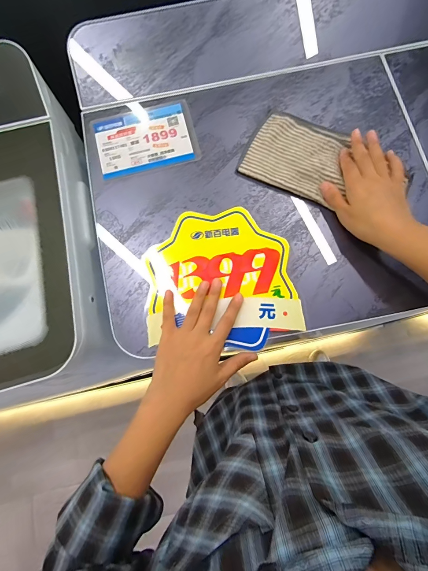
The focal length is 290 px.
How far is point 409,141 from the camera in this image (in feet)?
1.400

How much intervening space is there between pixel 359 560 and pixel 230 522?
0.092 m

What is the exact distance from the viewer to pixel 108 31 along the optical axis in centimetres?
44.5

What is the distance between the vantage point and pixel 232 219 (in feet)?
1.315

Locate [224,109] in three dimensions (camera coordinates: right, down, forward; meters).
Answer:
(0.017, -0.273, 0.446)

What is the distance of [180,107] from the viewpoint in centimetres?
44.5

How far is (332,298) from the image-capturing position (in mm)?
380

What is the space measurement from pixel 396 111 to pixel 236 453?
52.7cm

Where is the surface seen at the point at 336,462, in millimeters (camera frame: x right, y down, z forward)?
(96, 140, 226)

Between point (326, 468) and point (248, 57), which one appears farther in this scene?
point (248, 57)

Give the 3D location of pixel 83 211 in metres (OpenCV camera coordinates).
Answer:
(-0.225, -0.128, 0.496)

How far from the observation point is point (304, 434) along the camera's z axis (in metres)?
0.260

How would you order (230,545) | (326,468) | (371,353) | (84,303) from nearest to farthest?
(230,545) → (326,468) → (84,303) → (371,353)

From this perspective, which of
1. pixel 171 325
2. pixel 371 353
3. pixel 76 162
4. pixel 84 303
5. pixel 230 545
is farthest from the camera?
pixel 371 353

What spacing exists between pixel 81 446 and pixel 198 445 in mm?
1190

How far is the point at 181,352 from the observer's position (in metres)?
0.343

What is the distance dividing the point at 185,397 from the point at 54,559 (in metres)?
0.198

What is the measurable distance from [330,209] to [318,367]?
242 mm

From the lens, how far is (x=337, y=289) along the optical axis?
1.260ft

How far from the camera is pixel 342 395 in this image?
0.342 m

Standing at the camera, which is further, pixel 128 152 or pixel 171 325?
pixel 128 152

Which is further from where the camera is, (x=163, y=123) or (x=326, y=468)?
(x=163, y=123)

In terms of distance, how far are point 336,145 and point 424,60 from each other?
0.726ft
